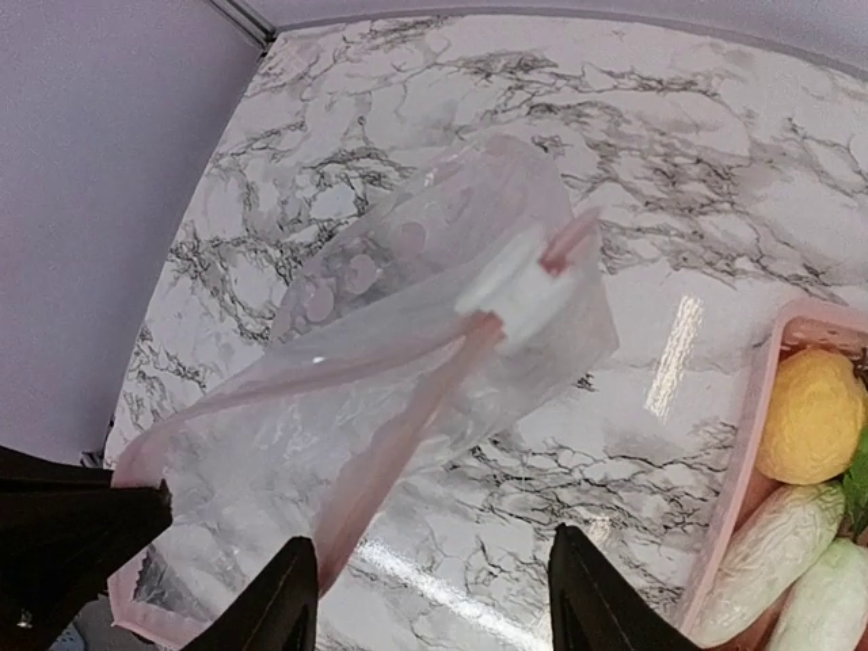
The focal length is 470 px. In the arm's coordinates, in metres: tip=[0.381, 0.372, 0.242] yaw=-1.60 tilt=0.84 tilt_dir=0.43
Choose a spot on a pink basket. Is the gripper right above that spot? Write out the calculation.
Pink basket: pixel (809, 322)
Spot straight below the gripper: (576, 482)
Error right in the image ≈ 0.143 m
Error up in the image ≈ 0.071 m
Image right, in the arm's axes = (cos(yaw), sin(yaw)) = (cos(-1.60), sin(-1.60)) = (-0.029, -1.000)
Image up, in the arm's axes = (-sin(yaw), cos(yaw)) = (1.000, -0.029)
Move = error right · image right + error up · image up = 0.143 · (-0.029, -1.000) + 0.071 · (1.000, -0.029) = (0.067, -0.145) m
Target = tip + move = (0.381, 0.372) + (0.067, -0.145) = (0.448, 0.227) m
Distance to move = √(0.067² + (-0.145)²) = 0.160 m
Lined up (within 0.02 m)? 0.160 ≥ 0.02, so no
